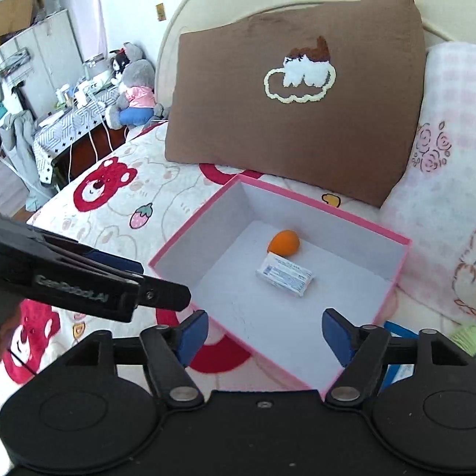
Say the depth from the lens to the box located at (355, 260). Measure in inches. 15
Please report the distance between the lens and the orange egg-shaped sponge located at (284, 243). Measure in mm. 406
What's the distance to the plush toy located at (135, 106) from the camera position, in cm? 98
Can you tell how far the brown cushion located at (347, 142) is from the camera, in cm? 37
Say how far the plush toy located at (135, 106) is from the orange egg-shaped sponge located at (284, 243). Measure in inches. 41
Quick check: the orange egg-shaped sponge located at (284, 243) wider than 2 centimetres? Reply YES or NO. YES
